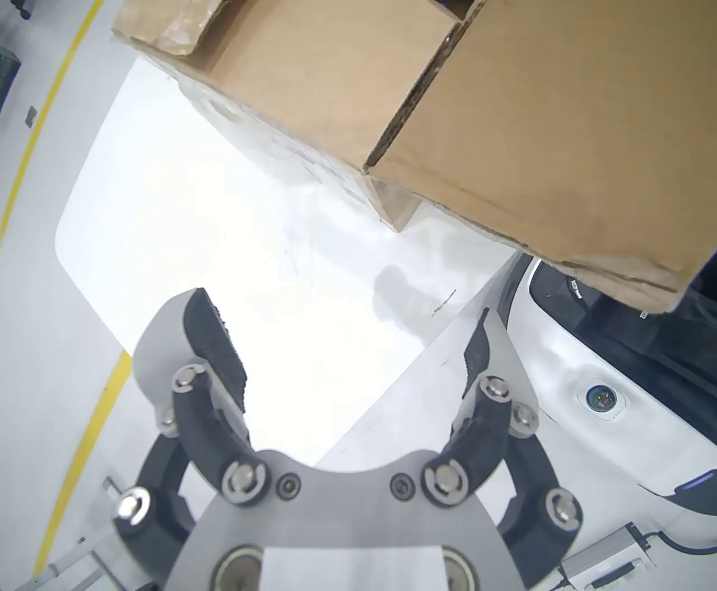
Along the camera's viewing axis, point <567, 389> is 483 millimetres out.
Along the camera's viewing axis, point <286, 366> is 332 millimetres out.
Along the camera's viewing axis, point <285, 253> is 324 millimetres out.
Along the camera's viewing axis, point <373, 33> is 131 millimetres out.
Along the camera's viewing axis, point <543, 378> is 506 millimetres out.
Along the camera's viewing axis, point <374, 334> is 300 millimetres out.
